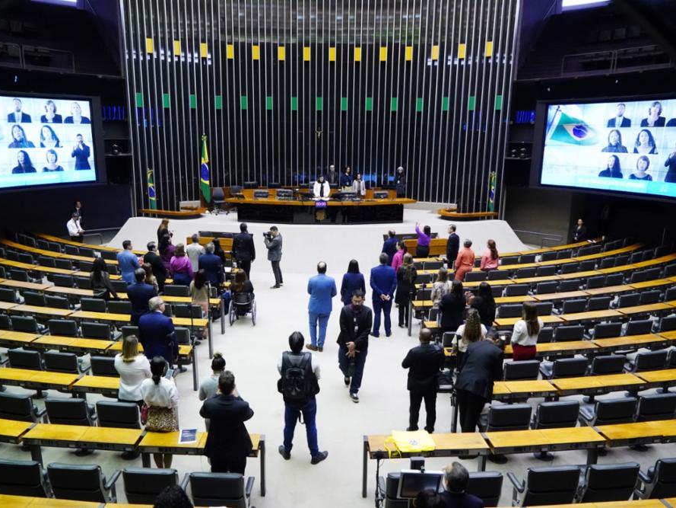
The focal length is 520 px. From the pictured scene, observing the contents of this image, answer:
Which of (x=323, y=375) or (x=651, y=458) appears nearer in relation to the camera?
(x=651, y=458)

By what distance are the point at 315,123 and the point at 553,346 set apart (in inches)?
562

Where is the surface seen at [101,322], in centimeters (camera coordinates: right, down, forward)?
(-349, 101, 764)

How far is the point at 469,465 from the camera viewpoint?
5.25m

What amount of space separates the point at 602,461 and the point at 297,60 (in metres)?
16.6

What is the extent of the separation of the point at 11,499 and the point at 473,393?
389 cm

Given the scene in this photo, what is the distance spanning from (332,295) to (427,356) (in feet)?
8.73

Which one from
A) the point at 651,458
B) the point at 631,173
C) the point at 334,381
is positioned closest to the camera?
the point at 651,458

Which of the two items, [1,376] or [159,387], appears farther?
[1,376]

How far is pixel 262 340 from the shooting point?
8.52 metres

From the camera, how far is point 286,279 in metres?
12.4

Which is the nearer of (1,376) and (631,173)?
(1,376)

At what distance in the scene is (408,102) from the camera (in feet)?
61.8

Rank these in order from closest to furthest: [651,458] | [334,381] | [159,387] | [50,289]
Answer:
[159,387] < [651,458] < [334,381] < [50,289]

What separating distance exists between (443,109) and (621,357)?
13672 mm

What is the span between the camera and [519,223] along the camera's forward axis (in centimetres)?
1818

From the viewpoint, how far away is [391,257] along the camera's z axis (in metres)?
10.7

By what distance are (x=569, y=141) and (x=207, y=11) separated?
12.3m

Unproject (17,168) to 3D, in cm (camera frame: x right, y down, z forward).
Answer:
(-815, -216, 1311)

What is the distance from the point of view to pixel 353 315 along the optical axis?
6232 millimetres

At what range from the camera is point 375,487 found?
4.79 metres

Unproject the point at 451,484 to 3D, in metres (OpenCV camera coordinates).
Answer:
(0.66, 1.34, 3.06)

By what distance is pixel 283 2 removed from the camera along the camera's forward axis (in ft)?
59.5
